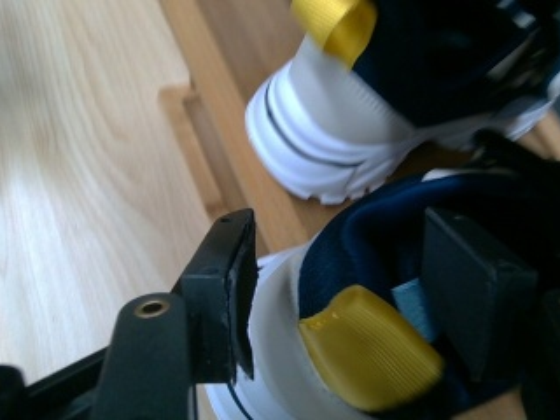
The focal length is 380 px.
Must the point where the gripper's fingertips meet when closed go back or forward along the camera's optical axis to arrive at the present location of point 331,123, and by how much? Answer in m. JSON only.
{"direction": "forward", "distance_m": 0.058}

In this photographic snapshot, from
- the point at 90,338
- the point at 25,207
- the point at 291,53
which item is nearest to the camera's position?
the point at 291,53

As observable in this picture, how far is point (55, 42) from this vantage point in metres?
0.44

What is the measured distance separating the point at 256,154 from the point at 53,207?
0.863ft

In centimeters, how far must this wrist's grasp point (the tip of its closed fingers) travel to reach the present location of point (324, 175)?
7.7

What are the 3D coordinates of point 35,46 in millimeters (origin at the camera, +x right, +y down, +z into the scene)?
(-267, -180, 435)

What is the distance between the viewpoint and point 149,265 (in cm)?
36.7

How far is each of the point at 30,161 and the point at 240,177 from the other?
0.29 metres

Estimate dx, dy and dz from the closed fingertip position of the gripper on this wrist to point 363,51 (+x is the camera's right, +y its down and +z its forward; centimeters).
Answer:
(1.5, -6.8, 3.4)

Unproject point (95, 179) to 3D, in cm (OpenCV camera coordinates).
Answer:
(-18.2, -3.0, 39.0)

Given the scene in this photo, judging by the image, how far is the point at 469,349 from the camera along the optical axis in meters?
0.07

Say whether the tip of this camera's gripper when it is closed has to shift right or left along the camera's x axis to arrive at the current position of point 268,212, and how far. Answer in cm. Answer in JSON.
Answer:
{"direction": "left", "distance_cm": 2.2}

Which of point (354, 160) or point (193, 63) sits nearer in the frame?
point (354, 160)

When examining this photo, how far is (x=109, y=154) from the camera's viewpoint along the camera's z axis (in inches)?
15.79

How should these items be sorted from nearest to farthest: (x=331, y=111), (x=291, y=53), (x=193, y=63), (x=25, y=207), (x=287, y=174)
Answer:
(x=331, y=111)
(x=287, y=174)
(x=193, y=63)
(x=291, y=53)
(x=25, y=207)

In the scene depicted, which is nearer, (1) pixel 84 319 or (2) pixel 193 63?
(2) pixel 193 63

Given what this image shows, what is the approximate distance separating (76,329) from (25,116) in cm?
22.4

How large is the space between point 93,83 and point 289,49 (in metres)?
0.28

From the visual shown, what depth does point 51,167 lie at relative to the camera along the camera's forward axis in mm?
387

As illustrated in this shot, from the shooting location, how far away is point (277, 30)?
24.9 centimetres

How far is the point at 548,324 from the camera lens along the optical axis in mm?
60

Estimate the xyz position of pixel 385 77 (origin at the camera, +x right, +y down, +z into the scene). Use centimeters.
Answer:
(4.3, -5.4, 15.1)

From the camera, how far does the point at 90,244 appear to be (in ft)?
1.20

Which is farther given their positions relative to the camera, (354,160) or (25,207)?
(25,207)

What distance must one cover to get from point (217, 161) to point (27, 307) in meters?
0.21

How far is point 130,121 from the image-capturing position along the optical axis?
41.9 cm

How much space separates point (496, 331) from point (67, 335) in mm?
357
